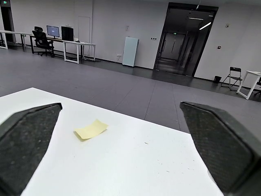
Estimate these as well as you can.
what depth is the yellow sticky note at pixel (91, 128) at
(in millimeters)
362 millimeters
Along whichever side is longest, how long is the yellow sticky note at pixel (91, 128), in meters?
0.088 meters
